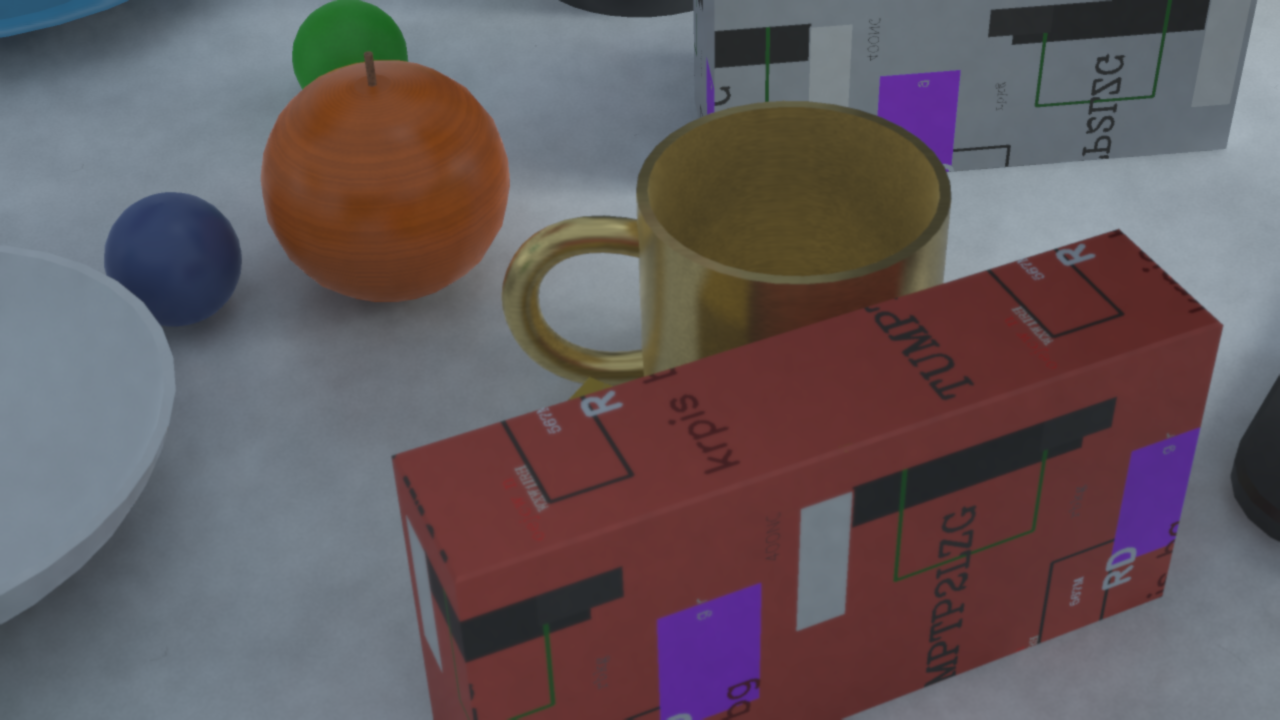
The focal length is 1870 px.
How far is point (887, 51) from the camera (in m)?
0.579
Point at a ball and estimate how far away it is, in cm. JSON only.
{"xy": [175, 256], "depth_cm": 53.6}
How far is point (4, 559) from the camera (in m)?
0.486
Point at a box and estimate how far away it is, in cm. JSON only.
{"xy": [820, 504], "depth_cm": 39.1}
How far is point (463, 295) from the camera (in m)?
0.570
